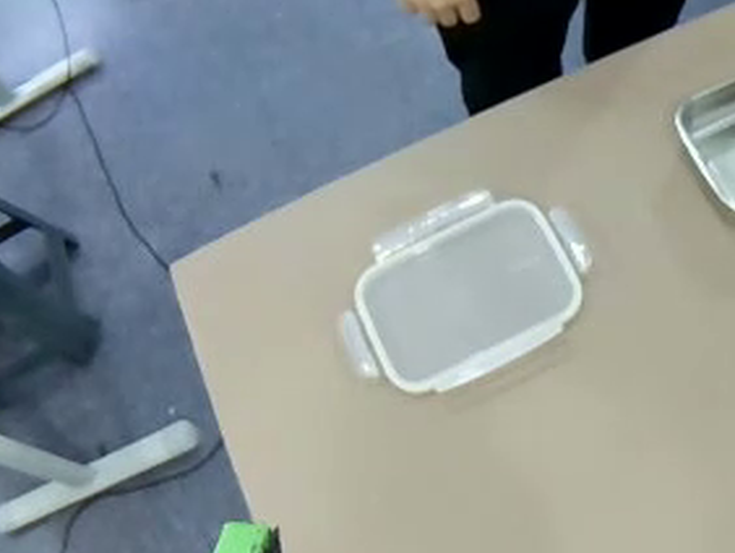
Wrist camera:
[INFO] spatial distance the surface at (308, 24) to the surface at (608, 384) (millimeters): 1556
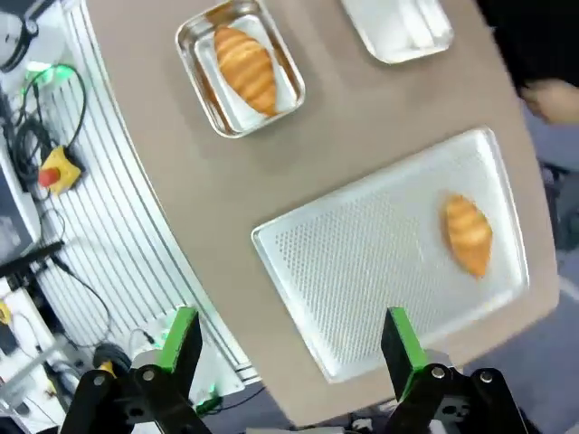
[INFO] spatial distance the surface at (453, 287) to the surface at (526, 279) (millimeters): 154
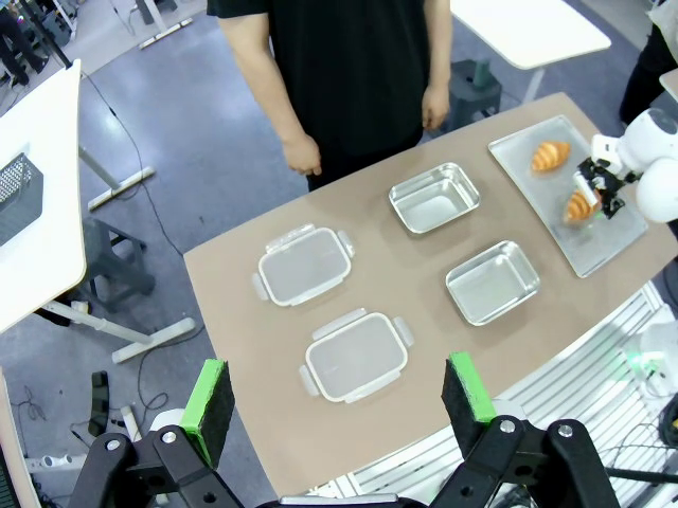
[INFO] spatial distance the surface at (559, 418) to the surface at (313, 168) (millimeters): 877
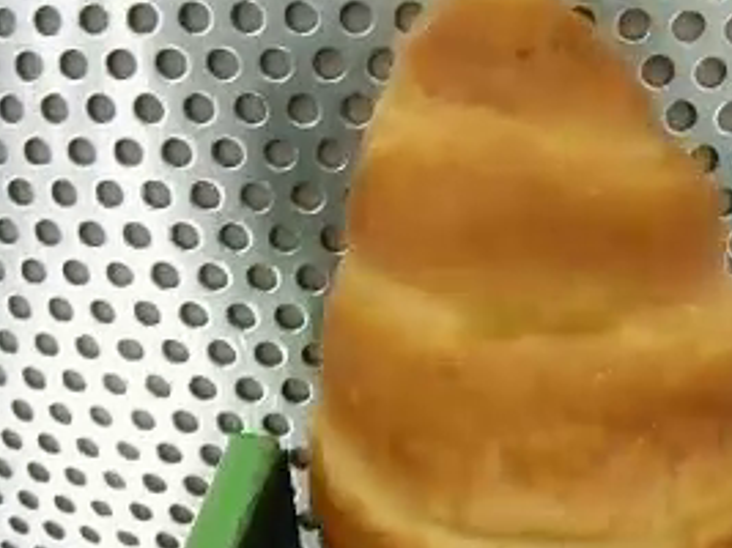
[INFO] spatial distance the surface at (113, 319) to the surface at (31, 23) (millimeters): 51
